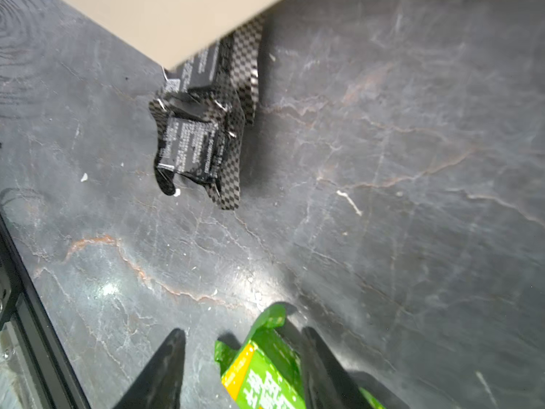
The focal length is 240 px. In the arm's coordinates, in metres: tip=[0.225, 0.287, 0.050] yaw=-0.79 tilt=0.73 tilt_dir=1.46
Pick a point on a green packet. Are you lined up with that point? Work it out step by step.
Green packet: pixel (264, 372)
Going straight down, the gripper lands at: (282, 302)
Gap right in the picture: about -0.003 m
Gap up in the picture: about -0.026 m
Picture right, in the arm's axes = (cos(yaw), sin(yaw)) = (cos(-0.79), sin(-0.79)) = (0.704, -0.710)
Picture up, in the arm's axes = (-sin(yaw), cos(yaw)) = (0.710, 0.704)
Move = gap right * picture right + gap up * picture up = -0.003 * (0.704, -0.710) + (-0.026) * (0.710, 0.704) = (-0.021, -0.016) m
New position = tip + move = (0.225, 0.287) + (-0.021, -0.016) = (0.204, 0.271) m
Length of the move = sqrt((-0.021)^2 + (-0.016)^2) = 0.026 m
Lined up (within 0.02 m)? 0.026 >= 0.02, so no
